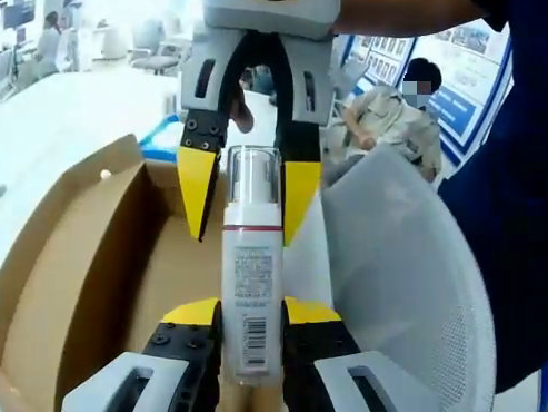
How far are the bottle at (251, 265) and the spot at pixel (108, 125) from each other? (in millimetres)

532

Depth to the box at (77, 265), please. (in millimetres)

139

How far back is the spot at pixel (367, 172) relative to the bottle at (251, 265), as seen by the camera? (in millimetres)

281

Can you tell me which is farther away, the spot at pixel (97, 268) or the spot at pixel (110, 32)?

spot at pixel (110, 32)

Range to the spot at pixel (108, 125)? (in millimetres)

419

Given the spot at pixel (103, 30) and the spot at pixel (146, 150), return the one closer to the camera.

spot at pixel (146, 150)

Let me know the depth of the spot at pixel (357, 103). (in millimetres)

1168

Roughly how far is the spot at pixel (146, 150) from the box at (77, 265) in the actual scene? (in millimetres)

241

